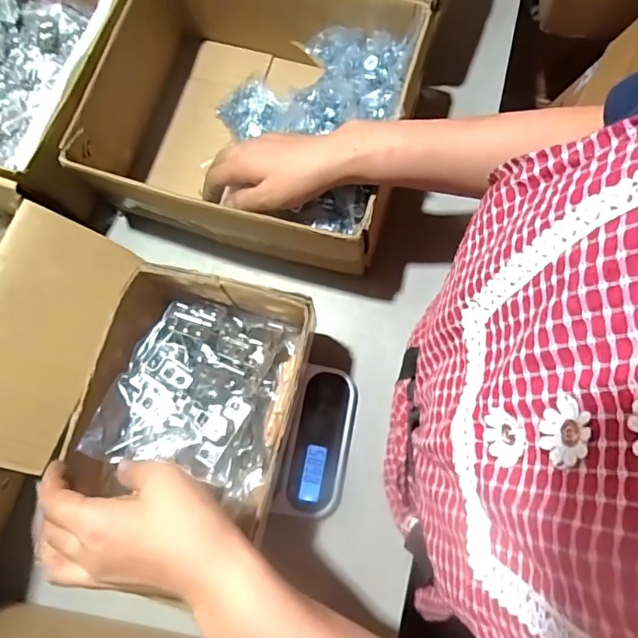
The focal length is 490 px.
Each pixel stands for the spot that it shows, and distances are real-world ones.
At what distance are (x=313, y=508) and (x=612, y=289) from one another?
0.376 metres

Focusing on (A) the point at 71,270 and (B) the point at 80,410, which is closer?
(B) the point at 80,410

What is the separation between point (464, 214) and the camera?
0.547 metres

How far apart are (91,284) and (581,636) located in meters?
0.470

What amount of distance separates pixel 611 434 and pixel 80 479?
1.463 ft

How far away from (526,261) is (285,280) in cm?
34.2

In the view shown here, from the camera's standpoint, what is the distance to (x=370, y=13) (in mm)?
504

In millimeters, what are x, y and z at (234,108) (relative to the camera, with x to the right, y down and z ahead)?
(-96, -242, 562)

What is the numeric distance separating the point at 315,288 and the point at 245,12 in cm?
32.2

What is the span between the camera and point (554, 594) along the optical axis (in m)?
0.196

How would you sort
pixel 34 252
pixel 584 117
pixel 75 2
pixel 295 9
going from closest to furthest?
pixel 584 117 < pixel 34 252 < pixel 295 9 < pixel 75 2

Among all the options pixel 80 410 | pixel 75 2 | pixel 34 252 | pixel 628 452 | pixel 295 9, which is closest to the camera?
pixel 628 452

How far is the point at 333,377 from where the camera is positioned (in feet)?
1.690

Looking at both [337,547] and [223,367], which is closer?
[223,367]

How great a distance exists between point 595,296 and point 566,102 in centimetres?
63.2

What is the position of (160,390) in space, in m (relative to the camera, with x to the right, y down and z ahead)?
(-0.141, 0.063, 0.446)

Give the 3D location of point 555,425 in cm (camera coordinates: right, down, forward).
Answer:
(10.3, 4.6, 21.4)

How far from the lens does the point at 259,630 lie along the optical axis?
0.287 metres

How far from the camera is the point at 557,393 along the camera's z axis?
0.216 meters

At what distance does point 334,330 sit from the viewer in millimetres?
541

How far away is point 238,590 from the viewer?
29.7cm

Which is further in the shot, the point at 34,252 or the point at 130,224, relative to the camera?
the point at 130,224

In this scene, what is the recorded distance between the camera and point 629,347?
189 mm
